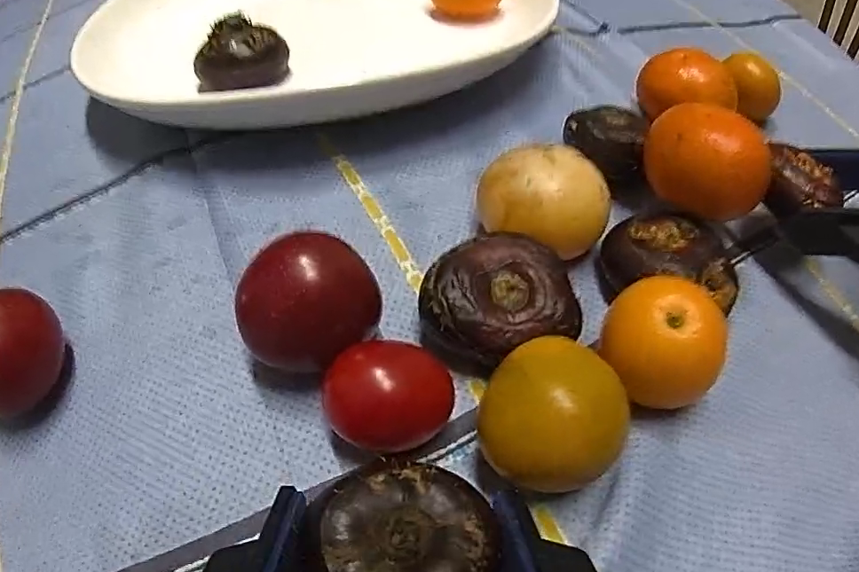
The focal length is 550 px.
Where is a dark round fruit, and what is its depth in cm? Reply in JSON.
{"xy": [402, 546], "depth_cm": 10.3}
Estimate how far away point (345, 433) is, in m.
0.127
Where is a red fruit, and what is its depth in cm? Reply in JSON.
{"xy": [308, 299], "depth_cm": 13.0}
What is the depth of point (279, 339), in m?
0.131
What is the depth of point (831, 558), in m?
0.111
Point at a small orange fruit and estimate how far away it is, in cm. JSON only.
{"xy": [663, 331], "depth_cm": 12.0}
